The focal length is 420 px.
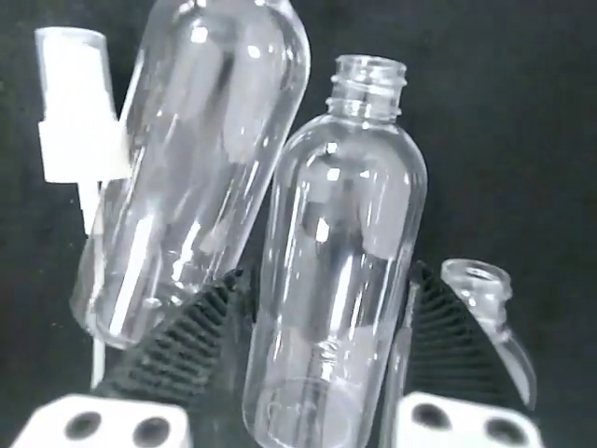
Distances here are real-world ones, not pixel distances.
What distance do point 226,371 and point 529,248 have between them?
9.8 cm

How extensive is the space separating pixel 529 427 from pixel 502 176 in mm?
70

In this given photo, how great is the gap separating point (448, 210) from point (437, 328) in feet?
0.12

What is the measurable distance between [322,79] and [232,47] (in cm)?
2.8

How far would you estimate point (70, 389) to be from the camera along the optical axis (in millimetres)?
159

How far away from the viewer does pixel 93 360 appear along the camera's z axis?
15.5 cm

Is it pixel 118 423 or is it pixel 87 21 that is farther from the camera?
pixel 87 21

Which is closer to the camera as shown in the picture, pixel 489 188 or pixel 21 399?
pixel 489 188

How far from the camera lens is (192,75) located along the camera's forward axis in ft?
0.41

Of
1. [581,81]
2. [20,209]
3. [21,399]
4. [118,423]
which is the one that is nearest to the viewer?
[118,423]

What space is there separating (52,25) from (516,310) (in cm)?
16.5

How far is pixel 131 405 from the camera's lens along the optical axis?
0.09 m

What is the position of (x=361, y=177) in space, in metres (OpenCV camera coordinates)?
(0.020, -0.013, 0.126)

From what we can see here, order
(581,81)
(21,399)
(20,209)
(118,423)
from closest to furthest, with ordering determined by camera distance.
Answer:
(118,423) < (581,81) < (20,209) < (21,399)

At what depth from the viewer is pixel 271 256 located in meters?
0.14

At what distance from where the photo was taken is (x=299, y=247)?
132 millimetres

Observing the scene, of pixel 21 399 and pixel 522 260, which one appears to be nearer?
pixel 522 260

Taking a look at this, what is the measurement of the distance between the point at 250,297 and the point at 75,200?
0.06 metres

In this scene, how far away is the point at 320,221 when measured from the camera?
12.9 centimetres

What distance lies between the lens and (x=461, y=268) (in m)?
0.13

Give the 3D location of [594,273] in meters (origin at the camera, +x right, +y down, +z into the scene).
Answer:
(0.094, 0.016, 0.132)

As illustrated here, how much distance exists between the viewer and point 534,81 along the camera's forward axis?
116 mm

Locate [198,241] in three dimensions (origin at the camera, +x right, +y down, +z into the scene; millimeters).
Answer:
(-31, 6, 139)
